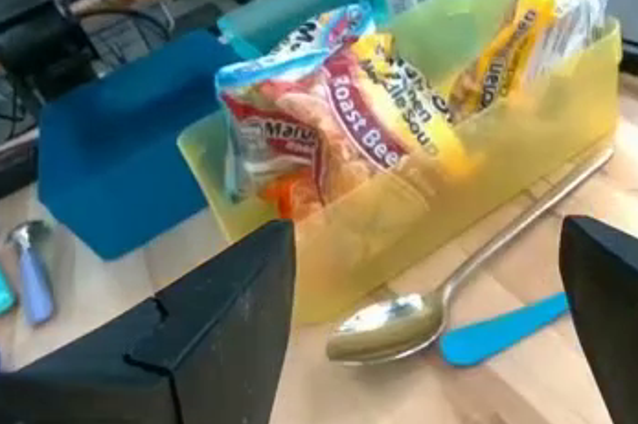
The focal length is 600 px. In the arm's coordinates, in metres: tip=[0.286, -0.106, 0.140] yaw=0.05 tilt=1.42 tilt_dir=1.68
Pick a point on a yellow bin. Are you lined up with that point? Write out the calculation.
Yellow bin: at (377, 228)
Going straight down, the gripper lands: below the picture
Gap right in the picture ≈ -0.057 m
Gap up in the picture ≈ 0.163 m
Picture right, in the arm's axes = (cos(yaw), sin(yaw)) = (cos(0.05), sin(0.05)) = (0.999, 0.050)
Picture up, in the arm's axes = (-sin(yaw), cos(yaw)) = (-0.050, 0.999)
Move = gap right · picture right + gap up · picture up = -0.057 · (0.999, 0.050) + 0.163 · (-0.050, 0.999) = (-0.065, 0.160) m
Goal = tip + move = (0.286, -0.106) + (-0.065, 0.160) = (0.221, 0.054) m
Distance to move = √((-0.065)² + 0.160²) = 0.173 m
Lined up (within 0.02 m)? 0.173 ≥ 0.02, so no
